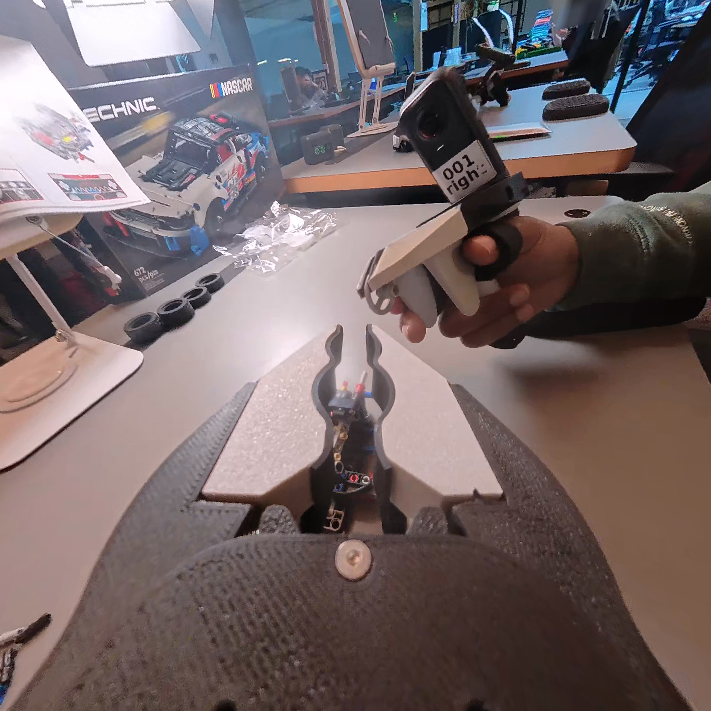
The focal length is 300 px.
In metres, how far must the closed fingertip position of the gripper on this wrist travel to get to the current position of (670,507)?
0.212

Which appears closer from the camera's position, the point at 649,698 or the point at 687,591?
the point at 649,698

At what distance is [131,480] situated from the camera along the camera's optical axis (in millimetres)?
250

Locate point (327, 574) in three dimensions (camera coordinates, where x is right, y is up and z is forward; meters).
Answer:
(-0.005, -0.035, 0.048)

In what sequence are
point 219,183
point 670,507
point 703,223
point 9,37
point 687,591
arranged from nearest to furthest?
1. point 687,591
2. point 670,507
3. point 703,223
4. point 9,37
5. point 219,183

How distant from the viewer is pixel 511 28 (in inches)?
120.72

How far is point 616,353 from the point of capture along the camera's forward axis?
26.1 cm

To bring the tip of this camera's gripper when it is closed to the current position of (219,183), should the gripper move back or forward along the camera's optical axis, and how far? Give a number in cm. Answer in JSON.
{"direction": "forward", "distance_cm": 40.3}

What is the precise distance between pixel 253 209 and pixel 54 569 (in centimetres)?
62.0

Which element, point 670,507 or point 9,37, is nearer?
point 670,507

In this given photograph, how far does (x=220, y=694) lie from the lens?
3.7 cm

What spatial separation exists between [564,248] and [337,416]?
201 mm

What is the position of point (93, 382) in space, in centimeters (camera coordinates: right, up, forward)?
(-30.9, -3.2, 35.3)

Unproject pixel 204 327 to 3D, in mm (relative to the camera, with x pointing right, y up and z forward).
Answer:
(-207, 39, 410)

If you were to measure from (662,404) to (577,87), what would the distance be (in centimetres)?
118.7

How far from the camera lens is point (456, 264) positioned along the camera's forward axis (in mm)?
173

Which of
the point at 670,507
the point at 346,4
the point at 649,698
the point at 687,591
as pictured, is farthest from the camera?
the point at 346,4

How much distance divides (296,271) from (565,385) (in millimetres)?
398

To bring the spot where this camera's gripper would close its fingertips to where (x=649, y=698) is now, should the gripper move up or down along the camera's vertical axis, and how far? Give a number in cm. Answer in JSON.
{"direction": "down", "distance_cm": 6.0}

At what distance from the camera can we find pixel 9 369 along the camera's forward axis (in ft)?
1.308

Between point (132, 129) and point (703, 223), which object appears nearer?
point (703, 223)

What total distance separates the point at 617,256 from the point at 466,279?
14.2cm

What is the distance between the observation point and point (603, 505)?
18.1 cm

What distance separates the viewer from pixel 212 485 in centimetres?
6.5

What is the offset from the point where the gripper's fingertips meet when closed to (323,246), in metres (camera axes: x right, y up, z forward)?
(-0.058, 0.184, 0.391)

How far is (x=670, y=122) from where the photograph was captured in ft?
2.603

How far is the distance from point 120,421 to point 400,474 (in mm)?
344
